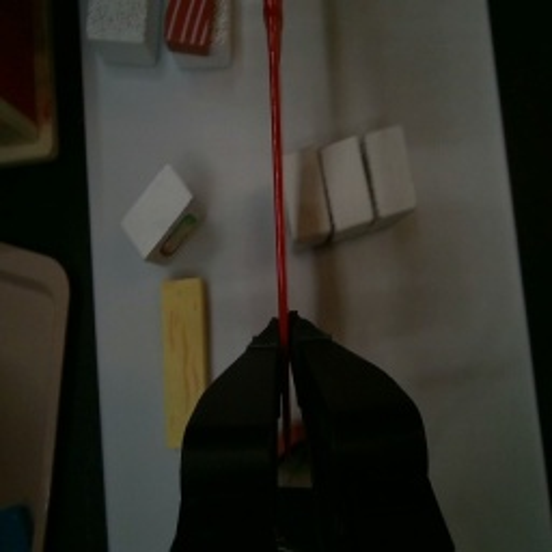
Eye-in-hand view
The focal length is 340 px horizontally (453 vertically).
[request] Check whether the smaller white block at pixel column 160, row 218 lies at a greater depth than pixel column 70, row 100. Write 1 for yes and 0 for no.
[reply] 0
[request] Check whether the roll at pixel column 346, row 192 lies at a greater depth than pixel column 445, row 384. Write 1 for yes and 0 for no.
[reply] 0
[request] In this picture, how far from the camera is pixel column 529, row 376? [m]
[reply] approximately 0.217 meters
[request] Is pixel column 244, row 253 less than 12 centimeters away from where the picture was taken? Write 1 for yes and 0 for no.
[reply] 0
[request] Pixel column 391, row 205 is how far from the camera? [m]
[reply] approximately 0.181 meters
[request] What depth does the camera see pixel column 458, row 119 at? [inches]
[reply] approximately 8.8 inches
